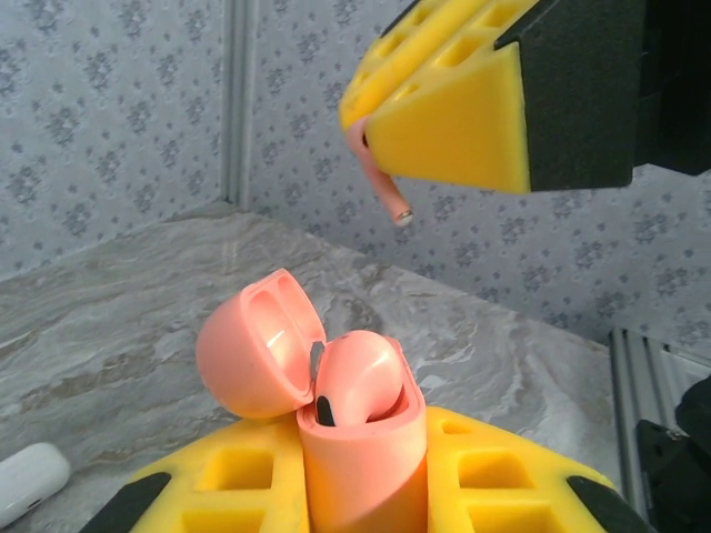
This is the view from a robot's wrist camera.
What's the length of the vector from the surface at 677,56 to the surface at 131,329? About 52.1 cm.
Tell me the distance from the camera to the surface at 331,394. About 6.9 cm.
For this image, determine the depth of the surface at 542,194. About 67.1 cm.
